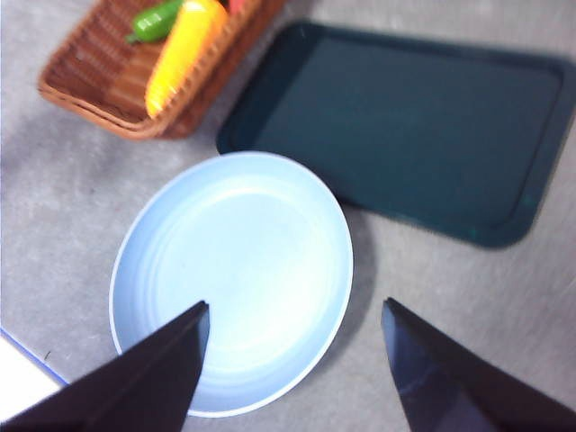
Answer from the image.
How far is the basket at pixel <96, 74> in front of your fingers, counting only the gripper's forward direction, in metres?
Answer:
Something like 0.378 metres.
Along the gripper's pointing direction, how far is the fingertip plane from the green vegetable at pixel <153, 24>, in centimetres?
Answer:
About 39.1 centimetres.
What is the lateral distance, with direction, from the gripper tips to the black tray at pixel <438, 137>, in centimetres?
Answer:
Just about 11.0 centimetres to the right.
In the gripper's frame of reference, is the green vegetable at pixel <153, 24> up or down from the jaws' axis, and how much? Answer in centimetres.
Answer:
The up/down offset of the green vegetable at pixel <153, 24> from the tool axis, in the end effector's frame, is 10.5 centimetres up.
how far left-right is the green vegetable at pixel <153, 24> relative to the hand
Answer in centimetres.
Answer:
Roughly 15.6 centimetres to the left for the green vegetable at pixel <153, 24>.
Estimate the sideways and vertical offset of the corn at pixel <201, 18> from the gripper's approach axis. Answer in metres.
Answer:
The sideways and vertical offset from the gripper's axis to the corn at pixel <201, 18> is 0.093 metres to the left and 0.107 metres up.
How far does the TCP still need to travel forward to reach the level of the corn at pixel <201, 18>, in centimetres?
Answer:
Roughly 34.1 centimetres.
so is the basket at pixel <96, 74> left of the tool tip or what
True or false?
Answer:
true
